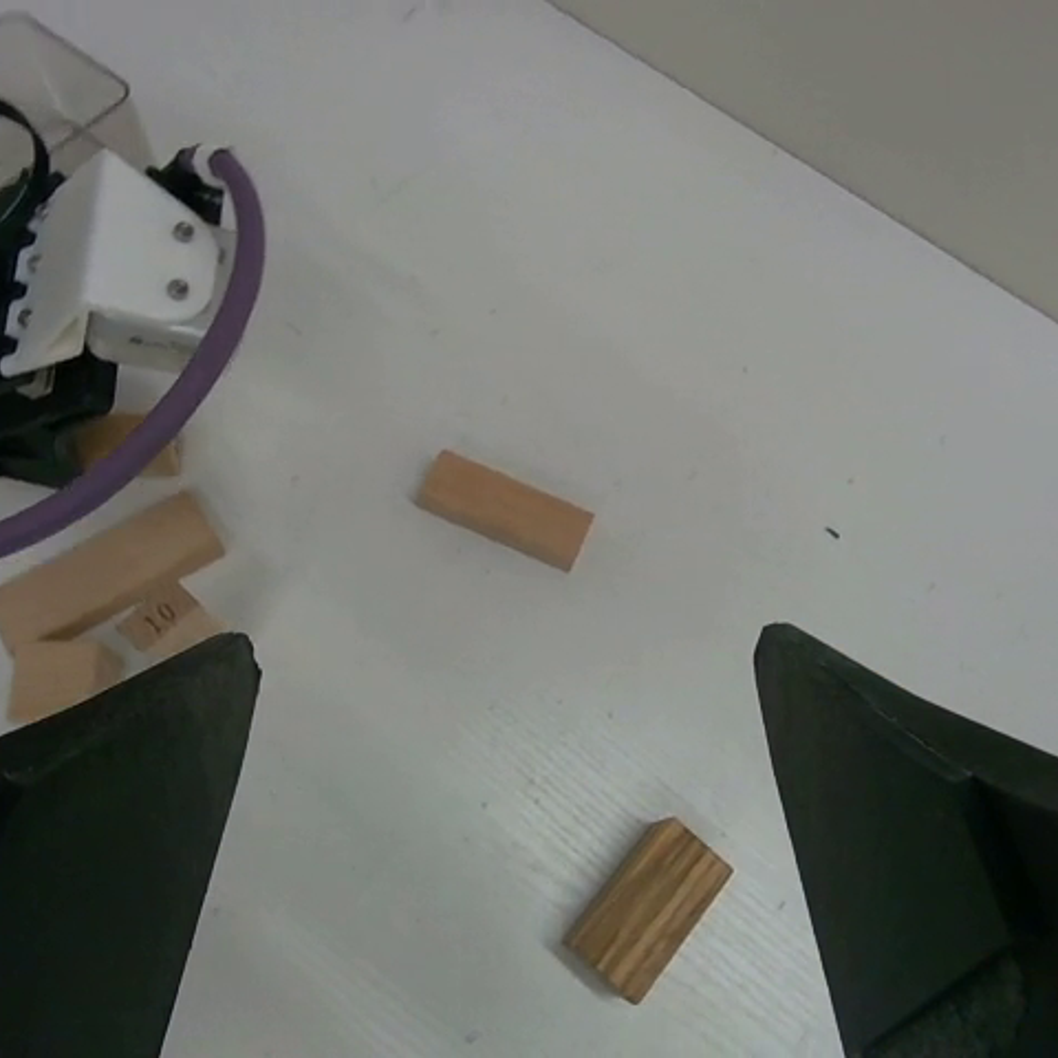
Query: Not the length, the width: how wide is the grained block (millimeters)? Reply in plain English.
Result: Close to 33 millimetres.
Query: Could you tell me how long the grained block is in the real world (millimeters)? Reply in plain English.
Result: Around 61 millimetres long.
